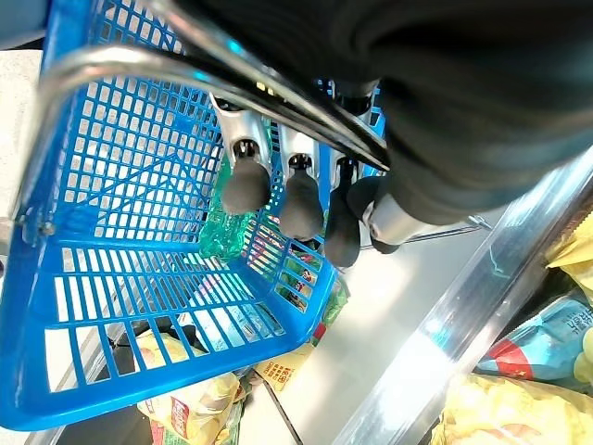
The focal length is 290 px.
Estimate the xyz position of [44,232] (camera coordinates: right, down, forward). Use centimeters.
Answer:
(-27.1, -0.7, 30.7)

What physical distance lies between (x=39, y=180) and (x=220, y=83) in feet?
0.93

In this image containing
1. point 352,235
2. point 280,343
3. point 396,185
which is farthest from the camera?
point 280,343

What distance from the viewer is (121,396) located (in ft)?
0.72

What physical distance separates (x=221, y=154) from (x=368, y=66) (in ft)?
1.27

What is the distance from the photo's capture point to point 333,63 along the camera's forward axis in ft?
0.21

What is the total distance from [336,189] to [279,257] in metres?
0.27

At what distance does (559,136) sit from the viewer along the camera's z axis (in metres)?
0.05

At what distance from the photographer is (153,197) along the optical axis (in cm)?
39.1

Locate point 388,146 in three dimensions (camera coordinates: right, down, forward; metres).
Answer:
(0.023, -0.025, 0.078)

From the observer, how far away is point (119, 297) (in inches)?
11.91

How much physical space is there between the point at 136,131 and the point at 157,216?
0.11m

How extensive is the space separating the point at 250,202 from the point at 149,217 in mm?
337

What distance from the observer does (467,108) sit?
0.172ft

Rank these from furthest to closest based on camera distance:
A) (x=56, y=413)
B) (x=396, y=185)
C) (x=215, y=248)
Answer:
(x=215, y=248) → (x=56, y=413) → (x=396, y=185)

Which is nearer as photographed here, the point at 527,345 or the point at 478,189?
the point at 478,189

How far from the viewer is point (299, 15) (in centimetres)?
5.5

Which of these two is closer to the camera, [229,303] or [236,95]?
[236,95]

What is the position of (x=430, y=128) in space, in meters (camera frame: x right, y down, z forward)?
(0.026, -0.023, 0.061)

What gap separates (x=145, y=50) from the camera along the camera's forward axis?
0.07 meters

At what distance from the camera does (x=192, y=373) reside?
259mm

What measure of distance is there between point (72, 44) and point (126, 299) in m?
0.23

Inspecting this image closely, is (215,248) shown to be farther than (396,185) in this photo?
Yes
